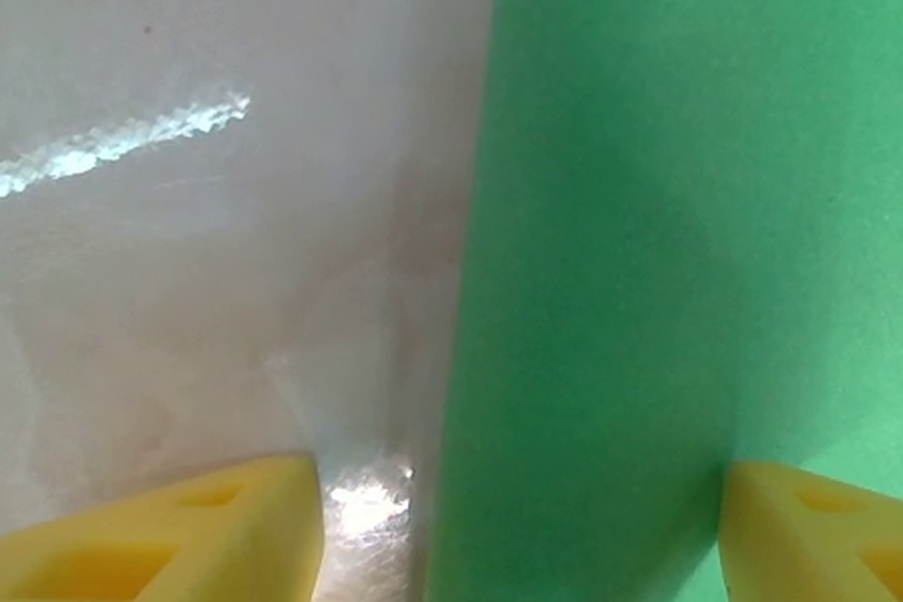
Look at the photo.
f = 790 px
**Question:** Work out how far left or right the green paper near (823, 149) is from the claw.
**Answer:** Right by 0.035 m

